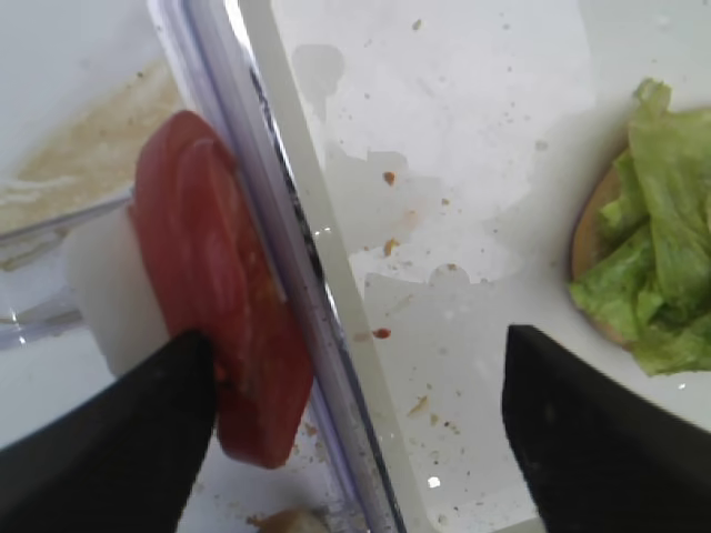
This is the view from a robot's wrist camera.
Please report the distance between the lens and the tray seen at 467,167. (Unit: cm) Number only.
17.6

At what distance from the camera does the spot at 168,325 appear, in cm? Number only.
12.5

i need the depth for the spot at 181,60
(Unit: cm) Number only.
15.8

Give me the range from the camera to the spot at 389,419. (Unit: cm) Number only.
19.8

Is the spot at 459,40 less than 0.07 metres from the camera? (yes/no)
no

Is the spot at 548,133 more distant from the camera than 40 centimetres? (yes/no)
no

